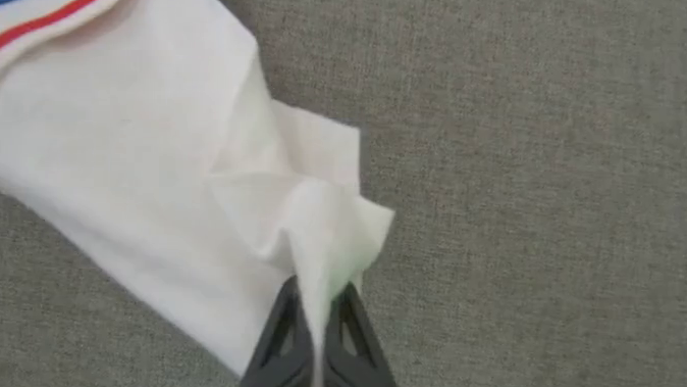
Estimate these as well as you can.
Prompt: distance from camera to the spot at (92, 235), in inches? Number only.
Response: 4.3

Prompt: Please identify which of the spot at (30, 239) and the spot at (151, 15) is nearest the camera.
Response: spot at (151, 15)

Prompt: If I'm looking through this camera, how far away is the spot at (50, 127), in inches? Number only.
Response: 4.4

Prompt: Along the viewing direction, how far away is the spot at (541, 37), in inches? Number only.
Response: 7.2

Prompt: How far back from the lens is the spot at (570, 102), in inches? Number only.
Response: 7.0

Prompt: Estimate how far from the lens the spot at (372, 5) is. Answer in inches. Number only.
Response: 6.9

